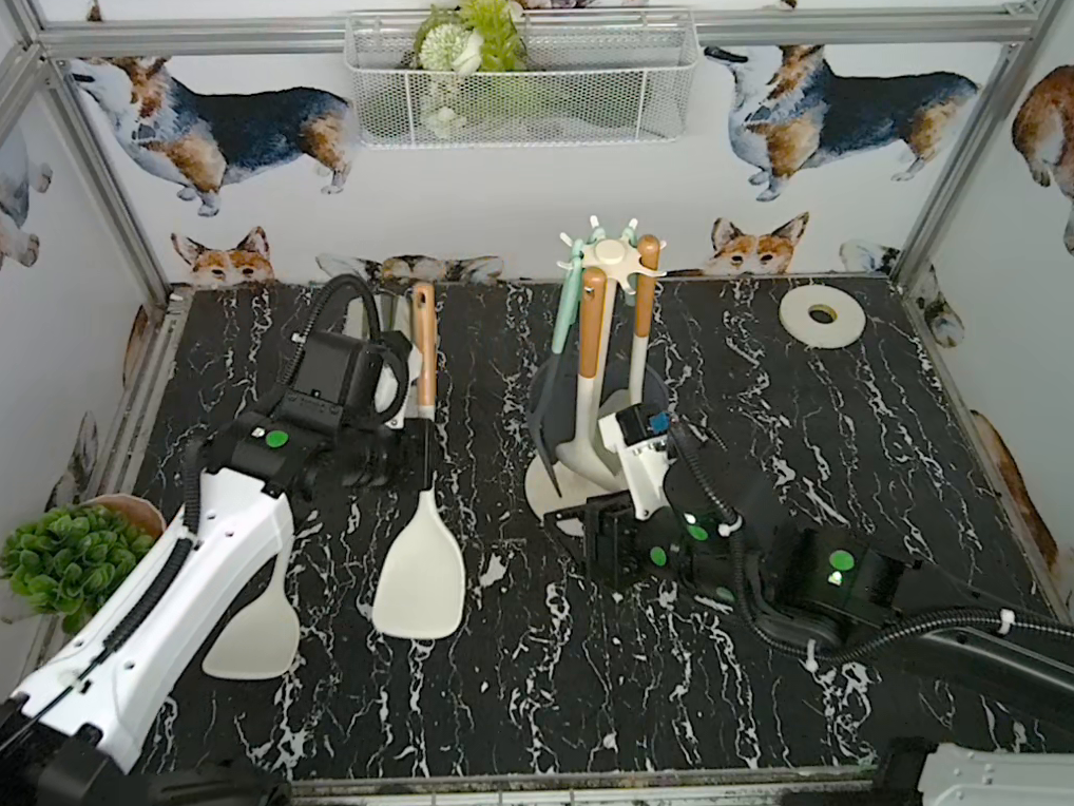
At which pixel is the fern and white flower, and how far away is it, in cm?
(481, 34), 83.1 cm
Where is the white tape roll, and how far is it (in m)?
(847, 326), 1.180 m
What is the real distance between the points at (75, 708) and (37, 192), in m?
0.74
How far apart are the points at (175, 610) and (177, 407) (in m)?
0.69
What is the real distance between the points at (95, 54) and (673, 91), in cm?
71.8
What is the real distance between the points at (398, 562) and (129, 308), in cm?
68.1
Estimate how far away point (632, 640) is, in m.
0.88
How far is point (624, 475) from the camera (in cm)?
65.1
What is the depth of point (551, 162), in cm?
111.5
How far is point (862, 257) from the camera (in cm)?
126.1
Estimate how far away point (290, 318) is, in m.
1.21
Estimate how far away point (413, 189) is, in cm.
114.1
